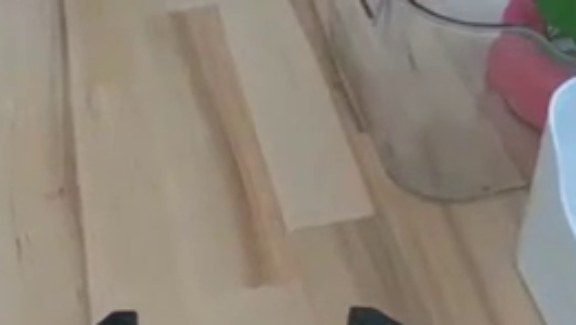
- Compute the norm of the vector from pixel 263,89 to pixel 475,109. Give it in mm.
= 108
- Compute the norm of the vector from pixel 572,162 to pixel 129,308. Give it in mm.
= 190
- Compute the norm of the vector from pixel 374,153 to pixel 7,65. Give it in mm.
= 216
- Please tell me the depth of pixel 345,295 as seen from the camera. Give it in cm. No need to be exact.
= 31
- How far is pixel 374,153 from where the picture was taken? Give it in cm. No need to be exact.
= 36
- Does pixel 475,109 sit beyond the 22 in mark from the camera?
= no
